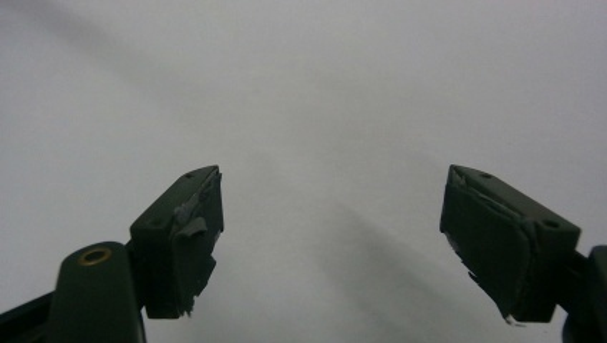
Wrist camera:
I need the actual distance from point [19, 186] to point [224, 237], not the on-screen one. In centimetres, please. A rough figure will do.
12
Based on this photo, what's the distance between point [216, 245] and point [384, 253]? In centimetres, please. A rough figure will do.
7
Using depth, how far is point [163, 280] from point [46, 237]? In centimetres, please. A rough figure will do.
13
Quick one: depth of point [216, 245]? In centimetres, please. A rough figure will do.
14
What's the range from the camera to point [19, 186]? In centimetres, please. A rough figure will do.
16
Assess if point [384, 253] is at a larger distance from the camera than point [108, 130]. Reply YES or NO.
NO.
Which is nearer to the camera, would you say: point [163, 280] or point [46, 237]?
point [163, 280]
Depth to point [224, 237], please. In centimetres, please. A rough figure will do.
14
